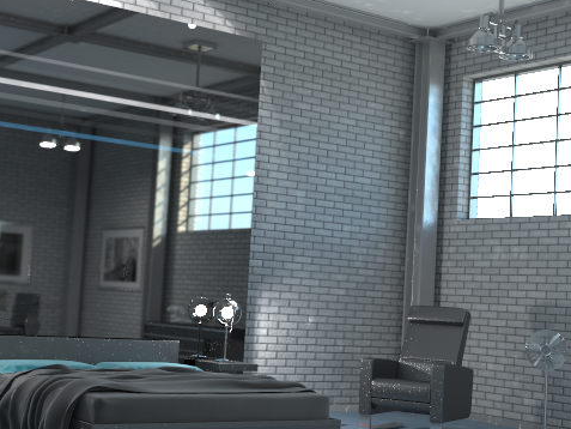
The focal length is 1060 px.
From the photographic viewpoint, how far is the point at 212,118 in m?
9.67

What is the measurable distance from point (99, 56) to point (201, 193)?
59.9 inches

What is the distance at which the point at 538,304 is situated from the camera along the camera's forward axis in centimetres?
999

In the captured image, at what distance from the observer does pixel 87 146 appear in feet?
29.3

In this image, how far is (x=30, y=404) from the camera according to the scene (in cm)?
688

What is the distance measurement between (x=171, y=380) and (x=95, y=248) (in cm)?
198

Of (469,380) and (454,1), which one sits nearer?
(469,380)

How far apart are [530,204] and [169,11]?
13.0 ft

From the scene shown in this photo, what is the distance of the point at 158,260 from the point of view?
9292 millimetres

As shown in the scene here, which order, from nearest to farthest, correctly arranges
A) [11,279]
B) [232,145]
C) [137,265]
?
[11,279]
[137,265]
[232,145]

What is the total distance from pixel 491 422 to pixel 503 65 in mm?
3519

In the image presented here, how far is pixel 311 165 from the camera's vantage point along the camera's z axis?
10.5 metres

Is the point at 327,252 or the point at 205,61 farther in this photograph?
the point at 327,252

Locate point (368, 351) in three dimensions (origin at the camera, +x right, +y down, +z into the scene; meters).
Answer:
(0.84, 1.40, 10.85)

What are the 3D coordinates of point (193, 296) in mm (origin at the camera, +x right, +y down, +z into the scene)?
(-825, 734, 9483)

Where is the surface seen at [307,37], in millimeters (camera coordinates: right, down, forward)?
(213, -1749, 10526)

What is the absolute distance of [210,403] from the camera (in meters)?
6.86

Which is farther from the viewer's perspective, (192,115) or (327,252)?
(327,252)

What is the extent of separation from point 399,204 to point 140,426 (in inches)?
209

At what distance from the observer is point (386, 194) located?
1107 cm

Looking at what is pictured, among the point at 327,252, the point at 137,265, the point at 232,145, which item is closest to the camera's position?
the point at 137,265

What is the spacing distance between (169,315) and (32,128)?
6.64 feet

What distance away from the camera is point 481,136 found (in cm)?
1106
